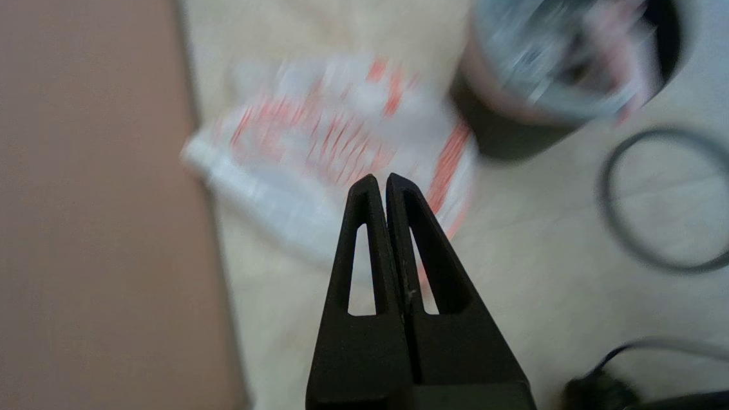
<question>What distance is the spot at pixel column 171, row 323 from the camera at?
Options: 46.6 centimetres | 85.5 centimetres</question>
<answer>46.6 centimetres</answer>
<question>What's the camera's distance to the new bag at column 335, row 131?
Options: 65.2 centimetres | 112.1 centimetres</question>
<answer>65.2 centimetres</answer>
<question>How much greater is the camera distance to the spot at pixel column 623, row 180 than to the spot at pixel column 525, row 46?
Options: 25.3 centimetres | 51.1 centimetres</question>
<answer>25.3 centimetres</answer>
<question>I want the one farther from the camera, the spot at pixel column 679, row 283 or the spot at pixel column 102, row 199.
Options: the spot at pixel column 679, row 283 | the spot at pixel column 102, row 199</question>
<answer>the spot at pixel column 679, row 283</answer>
<question>Tell me how far into the scene the spot at pixel column 637, row 167 sits, measured from the camera.
Options: 77.3 centimetres | 47.6 centimetres</question>
<answer>77.3 centimetres</answer>
<question>Please estimate how far the spot at pixel column 637, row 167 lies from the new bag at column 335, row 131.
Options: 55.1 centimetres | 15.4 centimetres | 104.1 centimetres | 29.1 centimetres</question>
<answer>55.1 centimetres</answer>
<question>Determine the distance from the spot at pixel column 679, row 283 to the spot at pixel column 171, row 323.
Options: 50.1 centimetres | 79.1 centimetres</question>
<answer>79.1 centimetres</answer>
